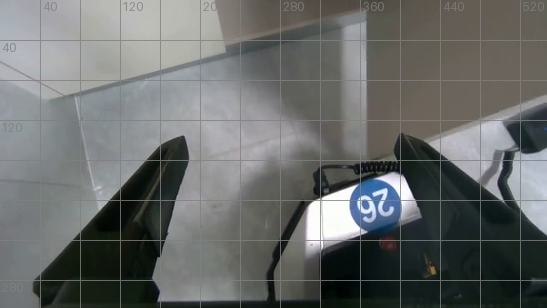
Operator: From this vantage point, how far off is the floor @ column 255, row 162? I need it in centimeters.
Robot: I'd say 72.7 cm.
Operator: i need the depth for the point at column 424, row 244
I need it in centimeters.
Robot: Roughly 46.4 cm.
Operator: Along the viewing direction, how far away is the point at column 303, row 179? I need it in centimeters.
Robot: Somewhere near 72.7 cm.
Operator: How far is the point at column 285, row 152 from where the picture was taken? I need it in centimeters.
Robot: Around 73.6 cm.
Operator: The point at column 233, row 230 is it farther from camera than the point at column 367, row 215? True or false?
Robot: True.
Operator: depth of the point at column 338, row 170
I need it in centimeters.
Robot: Depth: 73.6 cm.
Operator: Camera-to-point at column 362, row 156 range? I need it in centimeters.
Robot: I'd say 74.9 cm.
